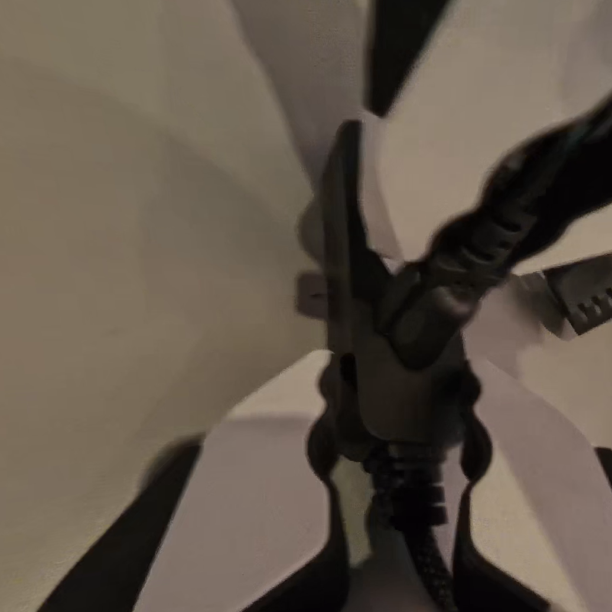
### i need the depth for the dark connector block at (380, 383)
The depth is 12.9 cm.

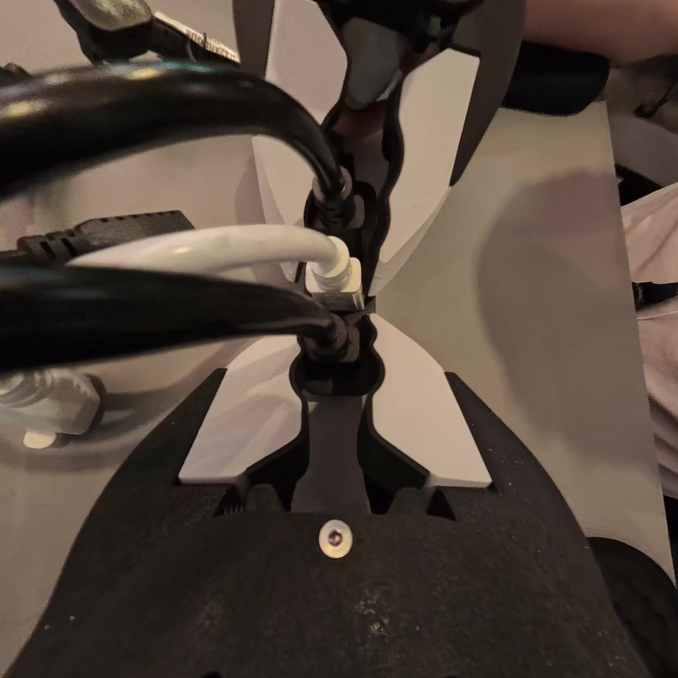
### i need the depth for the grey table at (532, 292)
The depth is 20.6 cm.

